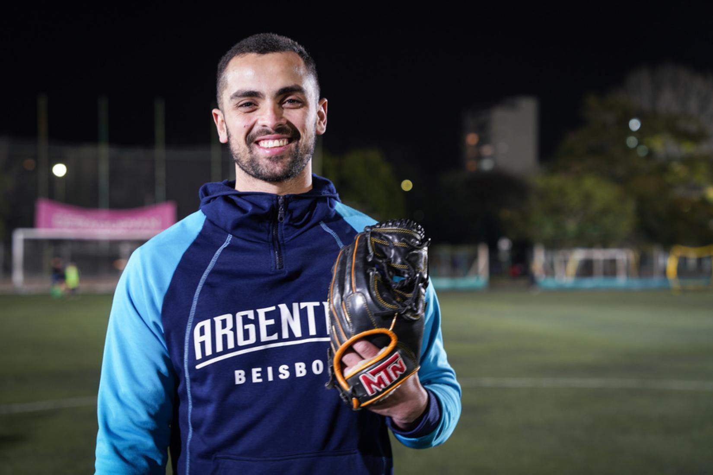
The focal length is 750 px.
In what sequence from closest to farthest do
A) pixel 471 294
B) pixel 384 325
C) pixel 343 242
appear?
pixel 384 325
pixel 343 242
pixel 471 294

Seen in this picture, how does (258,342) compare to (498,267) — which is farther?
(498,267)

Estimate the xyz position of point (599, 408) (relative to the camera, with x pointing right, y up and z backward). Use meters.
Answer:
(2.44, -1.72, -7.53)

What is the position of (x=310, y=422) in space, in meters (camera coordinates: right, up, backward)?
(-0.12, -0.46, -1.86)

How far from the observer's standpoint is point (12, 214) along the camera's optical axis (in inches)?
1158

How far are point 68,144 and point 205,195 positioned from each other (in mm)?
29993

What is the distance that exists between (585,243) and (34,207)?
27.1 m

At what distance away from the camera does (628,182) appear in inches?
1689

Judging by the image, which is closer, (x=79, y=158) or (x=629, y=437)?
(x=629, y=437)

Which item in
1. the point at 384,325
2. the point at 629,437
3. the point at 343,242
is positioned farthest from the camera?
the point at 629,437

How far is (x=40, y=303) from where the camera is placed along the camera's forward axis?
21.6m

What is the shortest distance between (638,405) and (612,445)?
1836 mm

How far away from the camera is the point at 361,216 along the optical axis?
2184 millimetres

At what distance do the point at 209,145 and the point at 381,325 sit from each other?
1204 inches

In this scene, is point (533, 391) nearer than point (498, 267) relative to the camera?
Yes

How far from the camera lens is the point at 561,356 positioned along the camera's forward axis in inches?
454

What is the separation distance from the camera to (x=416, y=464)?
5.71 meters

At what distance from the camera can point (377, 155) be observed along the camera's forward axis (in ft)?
151

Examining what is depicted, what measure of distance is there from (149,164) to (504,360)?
22872 millimetres

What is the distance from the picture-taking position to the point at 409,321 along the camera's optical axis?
1.73 metres

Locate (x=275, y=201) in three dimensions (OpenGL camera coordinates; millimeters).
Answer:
(-214, 96, -1976)

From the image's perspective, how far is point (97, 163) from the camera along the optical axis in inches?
1188

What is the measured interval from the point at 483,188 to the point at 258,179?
195 feet
